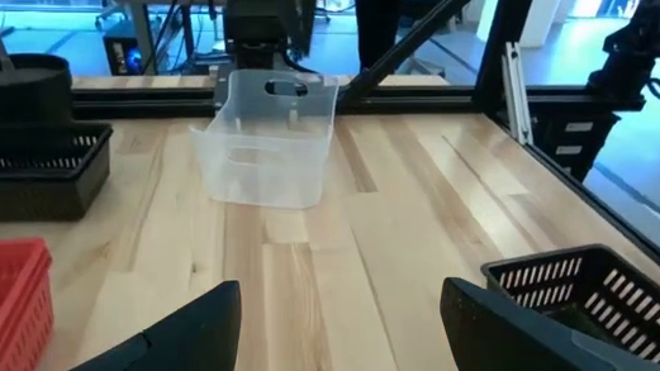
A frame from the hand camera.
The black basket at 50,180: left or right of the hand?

Left.

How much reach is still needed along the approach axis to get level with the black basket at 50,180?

0.258 m.

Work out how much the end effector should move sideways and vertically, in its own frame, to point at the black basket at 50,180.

0.237 m to the left, then 0.029 m down.

